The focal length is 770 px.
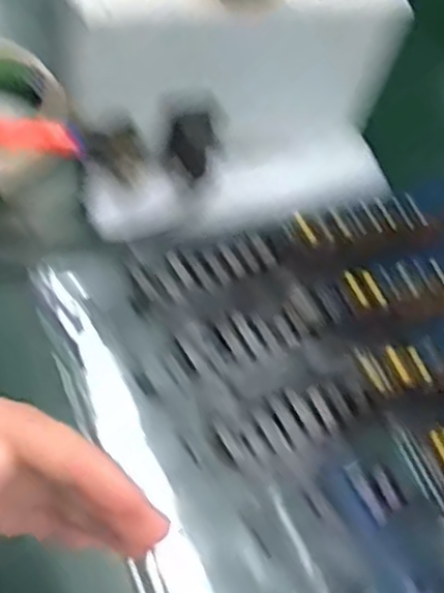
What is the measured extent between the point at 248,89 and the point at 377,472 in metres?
0.192

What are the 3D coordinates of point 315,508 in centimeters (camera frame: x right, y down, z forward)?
(3.9, 9.1, 34.0)

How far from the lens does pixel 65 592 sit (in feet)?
1.073

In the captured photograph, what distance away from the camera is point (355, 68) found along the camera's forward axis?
0.383 metres

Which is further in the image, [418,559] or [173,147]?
[173,147]

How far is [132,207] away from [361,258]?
117mm

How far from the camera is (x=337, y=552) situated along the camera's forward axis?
33.3 centimetres

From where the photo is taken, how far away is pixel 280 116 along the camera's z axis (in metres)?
0.399

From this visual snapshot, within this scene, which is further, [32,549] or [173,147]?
[173,147]

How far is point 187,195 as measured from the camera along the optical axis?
38.3cm

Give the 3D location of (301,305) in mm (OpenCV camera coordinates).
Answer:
(38, 4, 376)

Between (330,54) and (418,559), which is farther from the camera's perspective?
(330,54)

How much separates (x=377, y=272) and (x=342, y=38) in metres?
0.115

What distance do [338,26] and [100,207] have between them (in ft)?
0.466

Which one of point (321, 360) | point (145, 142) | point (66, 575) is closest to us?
point (66, 575)

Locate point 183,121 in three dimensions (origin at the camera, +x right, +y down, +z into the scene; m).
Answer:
(-0.020, -0.090, 0.394)

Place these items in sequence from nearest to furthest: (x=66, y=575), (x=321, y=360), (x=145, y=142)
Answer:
(x=66, y=575)
(x=321, y=360)
(x=145, y=142)

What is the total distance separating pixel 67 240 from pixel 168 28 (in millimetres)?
112

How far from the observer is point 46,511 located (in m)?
0.235

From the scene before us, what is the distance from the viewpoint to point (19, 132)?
390 millimetres

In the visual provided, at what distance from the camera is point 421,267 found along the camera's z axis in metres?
0.399

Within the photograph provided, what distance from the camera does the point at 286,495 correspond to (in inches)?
13.40

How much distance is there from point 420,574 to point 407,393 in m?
0.079
